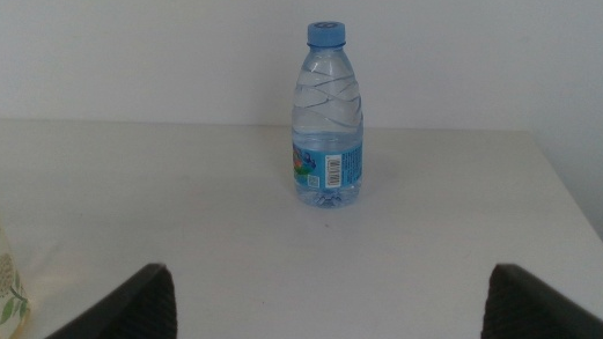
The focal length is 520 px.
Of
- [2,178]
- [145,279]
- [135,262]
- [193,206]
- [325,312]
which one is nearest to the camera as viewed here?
[145,279]

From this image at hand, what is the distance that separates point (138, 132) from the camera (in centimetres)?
64.8

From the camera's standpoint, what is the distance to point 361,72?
0.627m

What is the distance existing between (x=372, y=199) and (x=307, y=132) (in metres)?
0.101

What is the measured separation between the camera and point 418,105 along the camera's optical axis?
0.641 metres

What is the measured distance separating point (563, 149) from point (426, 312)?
15.11 inches

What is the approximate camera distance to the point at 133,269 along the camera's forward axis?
423 millimetres

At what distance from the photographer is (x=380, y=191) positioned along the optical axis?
52.4cm

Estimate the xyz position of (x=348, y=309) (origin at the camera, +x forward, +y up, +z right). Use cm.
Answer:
(38.1, -10.1, 3.4)

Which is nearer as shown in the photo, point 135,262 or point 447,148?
point 135,262

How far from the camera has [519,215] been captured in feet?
1.588

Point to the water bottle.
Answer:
[328, 118]

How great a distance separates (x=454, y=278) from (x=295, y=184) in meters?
0.193

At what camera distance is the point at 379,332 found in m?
0.361

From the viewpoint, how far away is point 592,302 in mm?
380

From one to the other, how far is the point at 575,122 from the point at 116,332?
65.9 centimetres

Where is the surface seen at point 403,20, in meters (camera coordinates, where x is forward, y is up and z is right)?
(0.592, 0.170, 0.116)

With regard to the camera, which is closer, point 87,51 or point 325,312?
point 325,312
